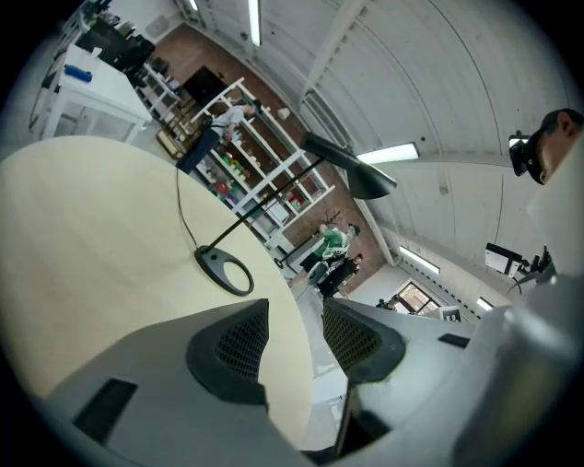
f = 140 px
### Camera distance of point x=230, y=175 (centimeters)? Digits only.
276.0

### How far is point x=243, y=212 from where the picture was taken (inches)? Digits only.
108.3

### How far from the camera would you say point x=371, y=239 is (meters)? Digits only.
4.078

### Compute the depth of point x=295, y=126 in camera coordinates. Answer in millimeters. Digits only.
2738

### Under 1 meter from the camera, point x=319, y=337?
No

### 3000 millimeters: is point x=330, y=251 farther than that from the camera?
No

